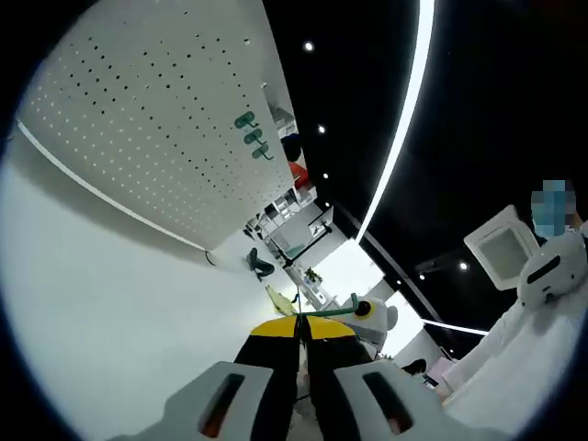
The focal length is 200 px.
The distance from the camera to the long light strip seen at (404, 110) is 147 centimetres.
Checking pixel (392, 92) against pixel (222, 73), the one with less depth is pixel (222, 73).
From where the picture was taken, pixel (208, 205) is about 45 centimetres away.
Relative to the camera, pixel (338, 264) sits at a depth of 562 centimetres.
